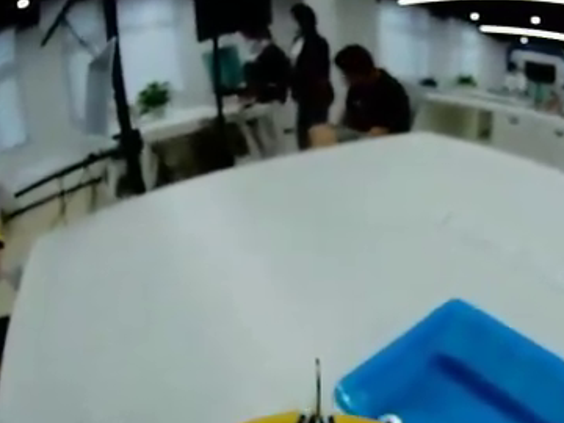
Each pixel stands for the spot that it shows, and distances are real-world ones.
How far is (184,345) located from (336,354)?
133 mm

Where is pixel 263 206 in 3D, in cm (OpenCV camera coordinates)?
(-2.9, -0.9, 54.1)

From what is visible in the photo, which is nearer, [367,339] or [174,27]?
[367,339]

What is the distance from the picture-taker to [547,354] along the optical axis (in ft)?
0.48

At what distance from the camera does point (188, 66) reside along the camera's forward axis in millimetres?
3705

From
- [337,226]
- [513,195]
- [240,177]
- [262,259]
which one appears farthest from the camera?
[240,177]

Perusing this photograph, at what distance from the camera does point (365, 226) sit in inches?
17.37

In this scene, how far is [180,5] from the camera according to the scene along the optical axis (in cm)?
341.6

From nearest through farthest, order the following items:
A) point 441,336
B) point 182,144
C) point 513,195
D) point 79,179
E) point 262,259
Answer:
point 441,336 < point 262,259 < point 513,195 < point 182,144 < point 79,179

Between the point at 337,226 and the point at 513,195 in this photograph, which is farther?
the point at 513,195

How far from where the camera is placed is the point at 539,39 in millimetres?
3623

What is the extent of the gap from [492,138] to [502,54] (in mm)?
4319

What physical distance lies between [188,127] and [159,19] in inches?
100.42

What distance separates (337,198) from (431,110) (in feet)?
9.81

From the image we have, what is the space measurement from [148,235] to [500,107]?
8.333 ft

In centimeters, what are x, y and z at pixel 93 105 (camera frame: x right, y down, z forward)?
(-50.6, -29.3, 75.5)

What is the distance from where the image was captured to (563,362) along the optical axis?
0.14 meters

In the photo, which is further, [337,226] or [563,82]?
[563,82]

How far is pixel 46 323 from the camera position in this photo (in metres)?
0.30

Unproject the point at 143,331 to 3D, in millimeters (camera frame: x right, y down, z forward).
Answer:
(-137, 112, 287)

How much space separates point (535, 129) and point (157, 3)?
162.46 inches

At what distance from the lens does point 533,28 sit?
357.7 centimetres

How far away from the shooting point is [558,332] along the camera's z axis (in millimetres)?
213
